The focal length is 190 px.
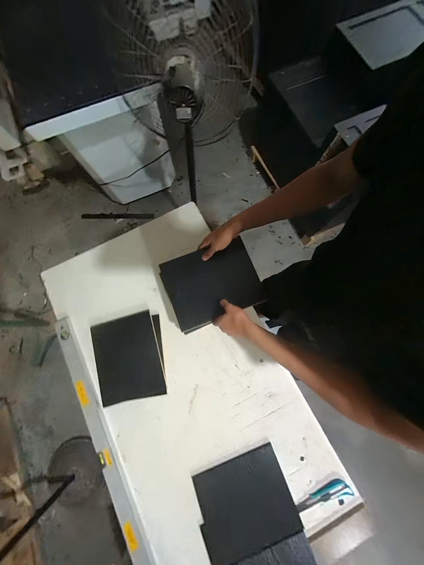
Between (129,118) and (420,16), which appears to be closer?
(129,118)

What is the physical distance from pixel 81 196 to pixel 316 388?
2.16m

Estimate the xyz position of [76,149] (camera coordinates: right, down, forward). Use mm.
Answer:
(-799, -783, 1132)

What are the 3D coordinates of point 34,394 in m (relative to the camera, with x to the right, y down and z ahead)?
(-1.330, 0.845, 1.442)

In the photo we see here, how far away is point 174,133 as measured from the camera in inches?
47.63

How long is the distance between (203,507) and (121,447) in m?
0.32

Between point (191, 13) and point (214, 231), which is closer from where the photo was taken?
point (214, 231)

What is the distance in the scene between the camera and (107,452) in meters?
0.63

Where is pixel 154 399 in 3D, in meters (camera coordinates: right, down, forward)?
(-0.202, 0.409, 0.668)

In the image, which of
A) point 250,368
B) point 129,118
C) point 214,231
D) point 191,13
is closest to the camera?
point 214,231

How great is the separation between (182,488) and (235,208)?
172.9cm

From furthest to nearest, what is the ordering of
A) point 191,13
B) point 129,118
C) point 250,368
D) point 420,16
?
1. point 420,16
2. point 129,118
3. point 191,13
4. point 250,368

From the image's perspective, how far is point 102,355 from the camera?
0.72m

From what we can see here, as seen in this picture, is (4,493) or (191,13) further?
(4,493)

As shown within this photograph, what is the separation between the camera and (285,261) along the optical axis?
1.61 m

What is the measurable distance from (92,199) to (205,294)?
1.66 meters

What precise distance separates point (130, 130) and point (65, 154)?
2.389 ft

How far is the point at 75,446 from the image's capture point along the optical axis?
4.404ft

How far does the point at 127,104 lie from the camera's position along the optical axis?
0.84m

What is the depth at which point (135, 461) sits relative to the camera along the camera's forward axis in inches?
24.83

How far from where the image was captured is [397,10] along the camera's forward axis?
1.18m

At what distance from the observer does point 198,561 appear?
0.58 metres

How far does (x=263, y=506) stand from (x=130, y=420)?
0.50 meters
